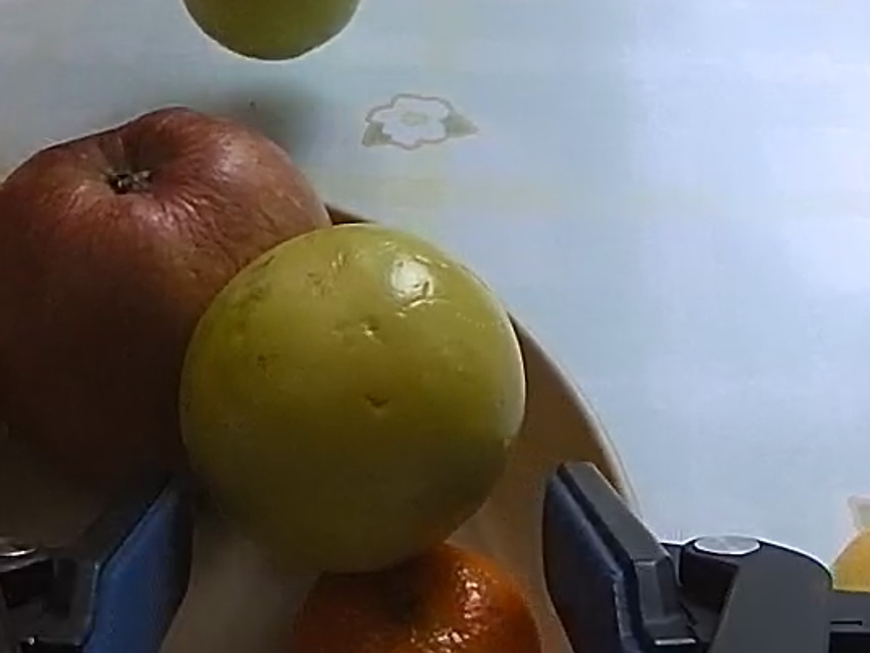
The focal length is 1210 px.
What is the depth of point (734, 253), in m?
0.254
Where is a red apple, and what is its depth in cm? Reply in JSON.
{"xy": [101, 248], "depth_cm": 18.0}
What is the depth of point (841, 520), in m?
0.202
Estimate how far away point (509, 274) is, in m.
0.254
